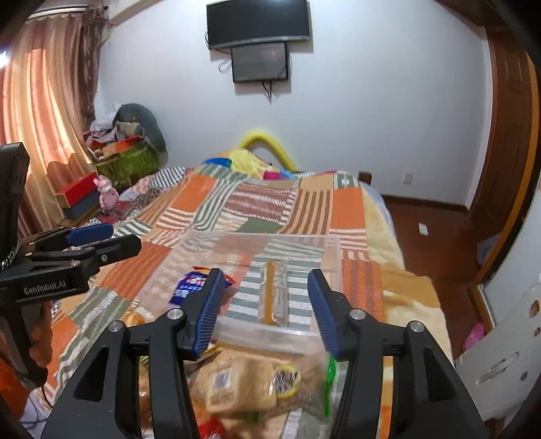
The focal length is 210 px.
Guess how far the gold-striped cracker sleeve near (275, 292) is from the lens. About 0.262 m
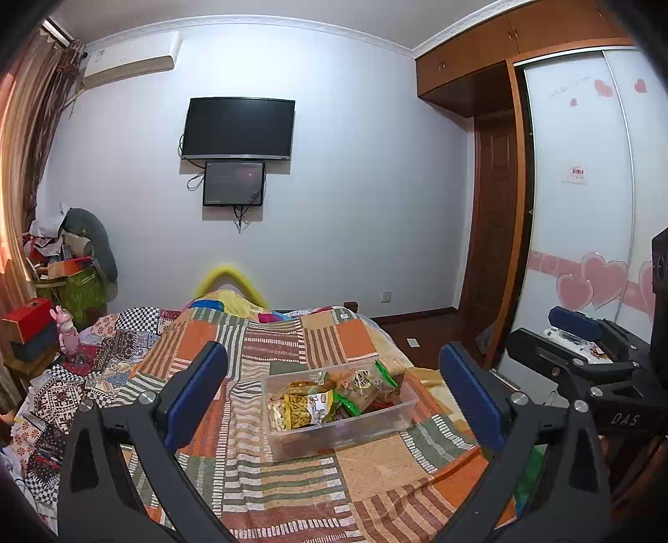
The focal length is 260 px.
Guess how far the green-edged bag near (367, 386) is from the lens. About 0.379 m
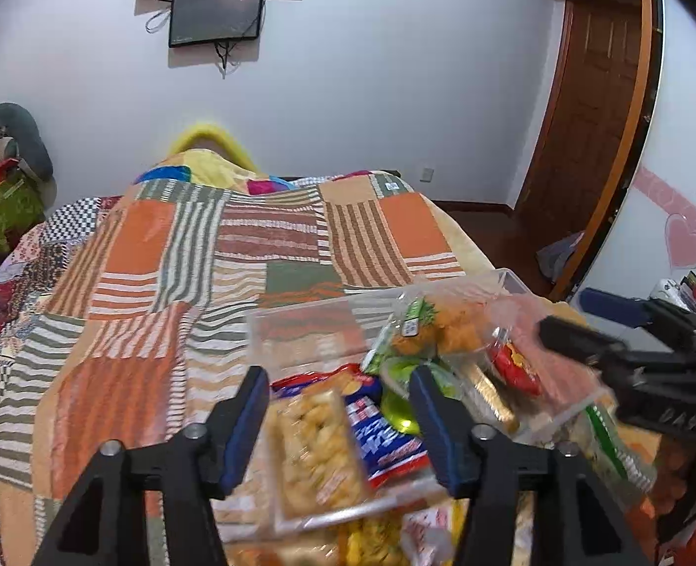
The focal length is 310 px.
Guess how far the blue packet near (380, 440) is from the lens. About 0.175 m
